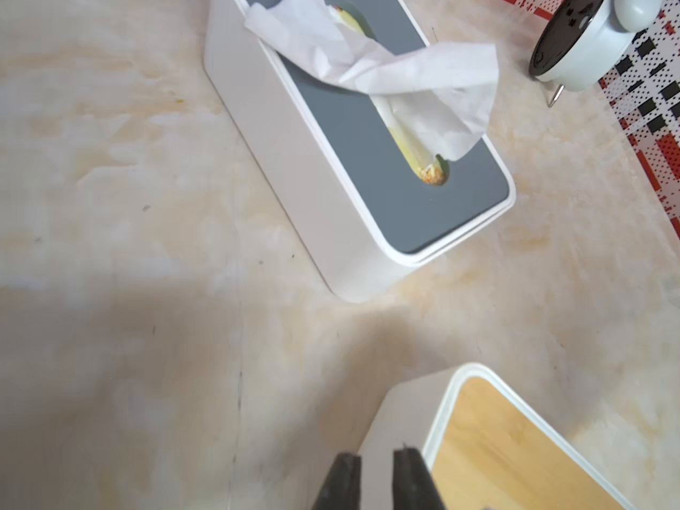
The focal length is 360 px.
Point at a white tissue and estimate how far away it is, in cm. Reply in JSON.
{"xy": [438, 84], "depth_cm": 15.0}
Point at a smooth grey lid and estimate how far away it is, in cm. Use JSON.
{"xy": [417, 211], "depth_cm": 18.2}
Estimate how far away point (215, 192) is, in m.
0.20
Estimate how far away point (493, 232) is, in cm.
30.6
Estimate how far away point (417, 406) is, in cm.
16.5
